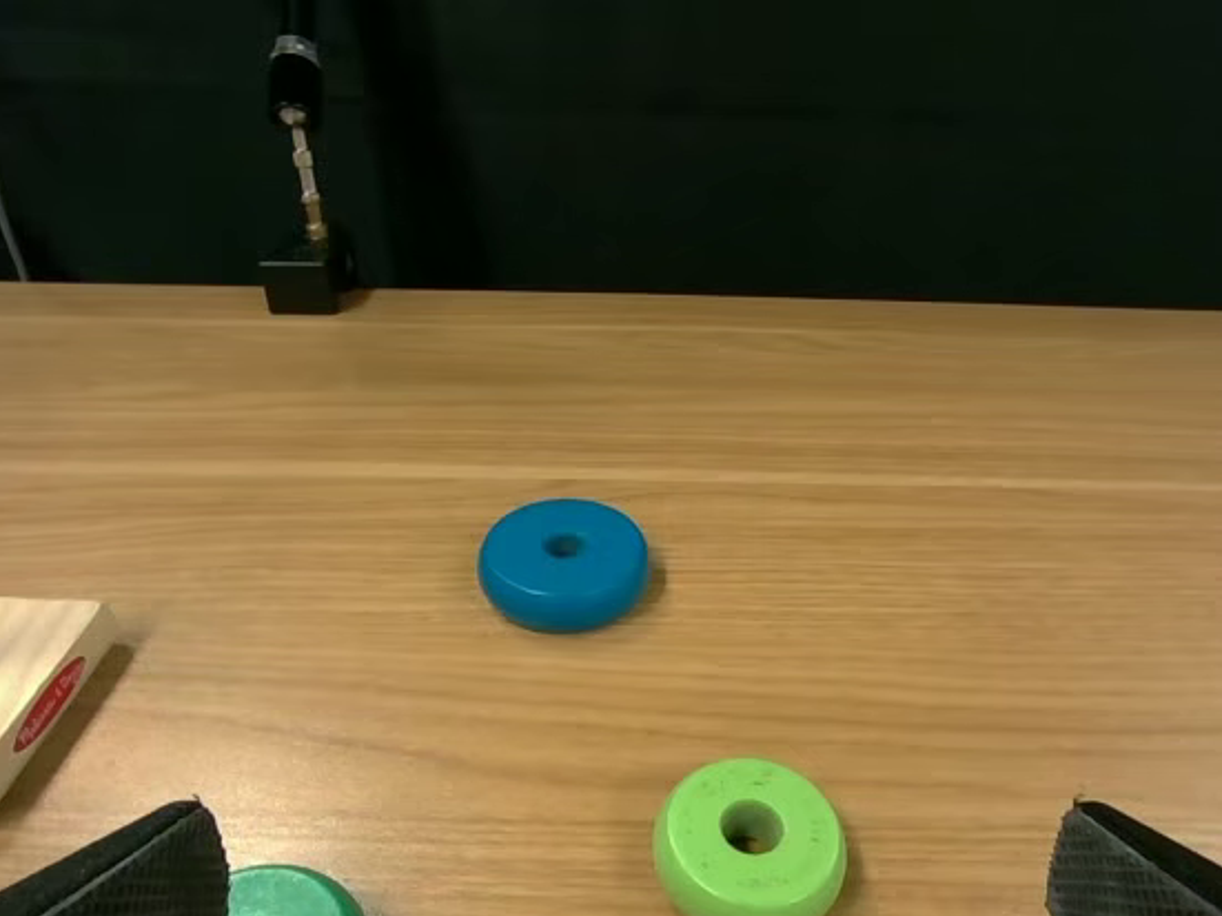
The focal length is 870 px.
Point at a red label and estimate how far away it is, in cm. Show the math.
Pixel: (58, 693)
Edge pixels: (14, 751), (84, 658)
Span in pixels = sqrt((84 - 14)^2 + (751 - 658)^2) = 116 px
Actual span: about 3.7 cm
Depth = focal length * actual span / span in pixels = 870 * 3.7 / 116 = 27.8 cm
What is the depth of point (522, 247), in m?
0.720
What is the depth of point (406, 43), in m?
0.636
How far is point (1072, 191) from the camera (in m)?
0.681
